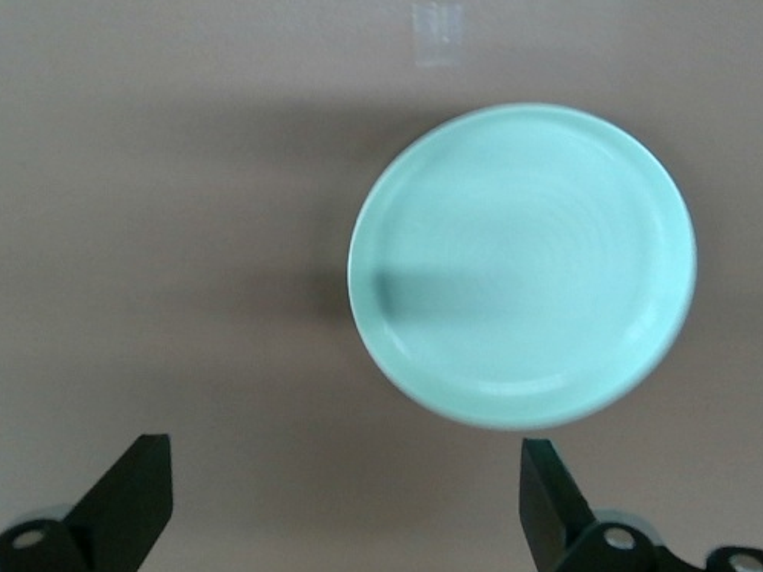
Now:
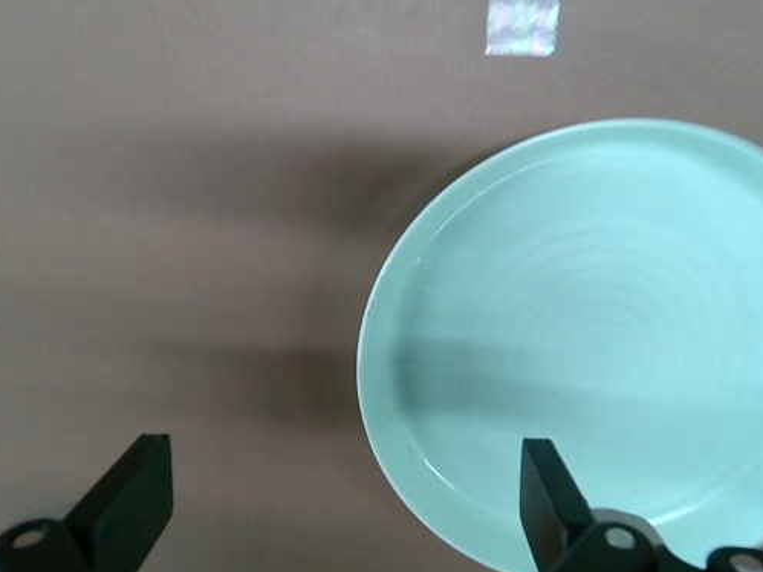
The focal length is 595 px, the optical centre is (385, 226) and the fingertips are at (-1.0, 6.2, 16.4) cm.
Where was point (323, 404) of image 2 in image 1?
[323, 307]
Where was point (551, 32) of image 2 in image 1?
[459, 49]
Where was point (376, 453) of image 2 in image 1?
[367, 347]
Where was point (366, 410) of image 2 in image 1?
[357, 316]
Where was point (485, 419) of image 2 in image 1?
[442, 317]
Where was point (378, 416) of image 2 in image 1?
[367, 322]
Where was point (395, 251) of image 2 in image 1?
[367, 203]
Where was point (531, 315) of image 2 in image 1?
[467, 242]
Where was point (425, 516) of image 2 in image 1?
[405, 387]
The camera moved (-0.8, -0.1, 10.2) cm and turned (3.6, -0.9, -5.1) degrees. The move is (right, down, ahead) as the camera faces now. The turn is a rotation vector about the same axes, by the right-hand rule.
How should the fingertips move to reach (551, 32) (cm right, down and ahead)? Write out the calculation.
Match in image 1: (459, 49)
Lens distortion: small
Without the rotation = (459, 49) rotated by (-3.6, 0.9, 5.1) degrees = (481, 96)
Parallax in x = 481 - 551 = -70 px
Pixels from centre = 481 - 385 = 96 px
Depth = (focal length * move right - pixels from centre * move ahead) / parallax = (595 * (-0.8) - 96 * 10.2) / (-70) = (-476 - 979.2) / (-70) = -1455.2 / (-70) = 20.8 cm
Right of the camera = (x - centre x) * depth / focal length = (551 - 385) * 20.8 / 595 = 5.8 cm
Down from the camera = (y - centre y) * depth / focal length = (32 - 226) * 20.8 / 595 = -6.8 cm
From the fingertips = (right, down, depth) - fingertips = (5.8, -6.8, 20.8) - (-1.0, 6.2, 16.4) = (6.8, -13.0, 4.4) cm
Would the fingertips close on that exact spot? no
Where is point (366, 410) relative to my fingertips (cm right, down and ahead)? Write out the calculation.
Match in image 1: (357, 316)
Lens distortion: small
Without the rotation = (357, 316) rotated by (-3.6, 0.9, 5.1) degrees = (356, 352)
Parallax in y = 352 - 410 = -58 px
Pixels from centre = 352 - 226 = 126 px
Depth = (focal length * move down - pixels from centre * move ahead) / parallax = (595 * (-0.1) - 126 * 10.2) / (-58) = (-59.5 - 1285.2) / (-58) = -1344.7 / (-58) = 23.2 cm
Right of the camera = (x - centre x) * depth / focal length = (366 - 385) * 23.2 / 595 = -0.7 cm
Down from the camera = (y - centre y) * depth / focal length = (410 - 226) * 23.2 / 595 = 7.2 cm
From the fingertips = (right, down, depth) - fingertips = (-0.7, 7.2, 23.2) - (-1.0, 6.2, 16.4) = (0.3, 1.0, 6.8) cm
Would the fingertips close on that exact spot? no
